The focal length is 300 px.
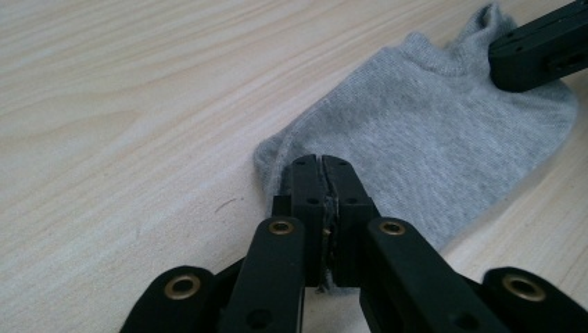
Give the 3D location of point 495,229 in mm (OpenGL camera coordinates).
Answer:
(82, -26, -120)

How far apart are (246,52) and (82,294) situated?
125 millimetres

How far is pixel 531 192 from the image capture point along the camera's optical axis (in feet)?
0.430

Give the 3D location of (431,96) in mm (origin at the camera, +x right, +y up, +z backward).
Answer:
(61, 31, -132)

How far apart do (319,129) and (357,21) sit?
0.103 meters

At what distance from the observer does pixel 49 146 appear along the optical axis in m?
0.119

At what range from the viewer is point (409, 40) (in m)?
0.153

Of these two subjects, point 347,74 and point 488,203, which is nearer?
point 488,203

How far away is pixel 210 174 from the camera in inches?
4.75

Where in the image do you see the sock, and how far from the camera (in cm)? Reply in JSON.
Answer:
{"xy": [431, 132], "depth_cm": 12.3}

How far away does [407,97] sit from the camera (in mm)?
127

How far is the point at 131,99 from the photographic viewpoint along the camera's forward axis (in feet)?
0.441

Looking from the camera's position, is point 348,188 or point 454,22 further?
point 454,22

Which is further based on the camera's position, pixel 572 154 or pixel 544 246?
pixel 572 154

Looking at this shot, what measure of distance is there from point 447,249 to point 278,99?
94 mm

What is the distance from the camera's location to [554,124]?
135mm

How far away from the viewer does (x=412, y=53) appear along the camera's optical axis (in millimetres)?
143
